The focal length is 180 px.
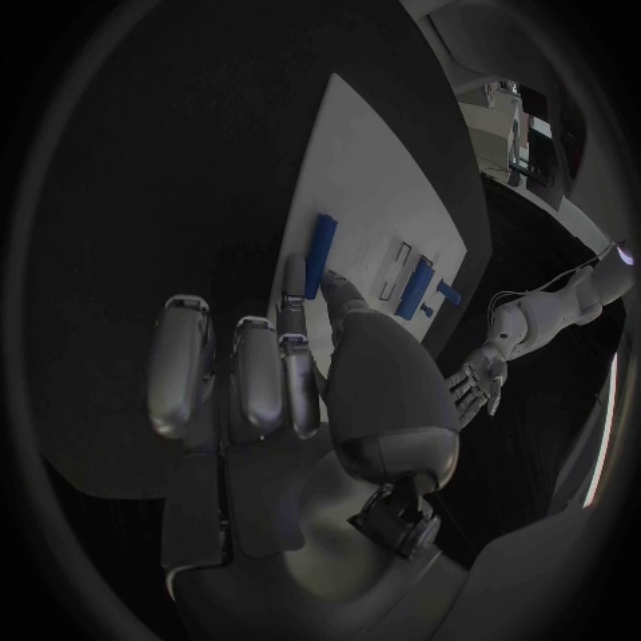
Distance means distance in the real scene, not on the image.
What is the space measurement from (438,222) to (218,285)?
267 mm

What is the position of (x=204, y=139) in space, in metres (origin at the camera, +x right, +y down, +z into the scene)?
(-0.061, -0.079, 0.068)

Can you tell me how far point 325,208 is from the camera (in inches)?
4.72

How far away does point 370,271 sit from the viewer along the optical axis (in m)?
0.17

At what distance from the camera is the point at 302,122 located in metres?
0.09

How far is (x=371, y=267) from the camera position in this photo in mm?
173

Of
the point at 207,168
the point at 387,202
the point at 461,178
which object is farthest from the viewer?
the point at 461,178

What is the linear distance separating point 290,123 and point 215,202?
60 mm

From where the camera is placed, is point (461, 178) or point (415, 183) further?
point (461, 178)

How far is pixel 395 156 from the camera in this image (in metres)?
0.12

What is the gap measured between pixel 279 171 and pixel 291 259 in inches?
1.91

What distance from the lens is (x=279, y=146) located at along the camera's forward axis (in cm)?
8.9

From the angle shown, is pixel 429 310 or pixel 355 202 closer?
pixel 355 202

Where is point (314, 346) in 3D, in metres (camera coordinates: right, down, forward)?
(-0.001, 0.021, 0.178)

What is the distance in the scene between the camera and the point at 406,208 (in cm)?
15.9

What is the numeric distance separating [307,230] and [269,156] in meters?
0.05

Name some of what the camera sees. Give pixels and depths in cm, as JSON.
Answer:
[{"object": "bar", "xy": [319, 253], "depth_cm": 12.0}]

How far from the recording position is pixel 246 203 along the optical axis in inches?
3.84
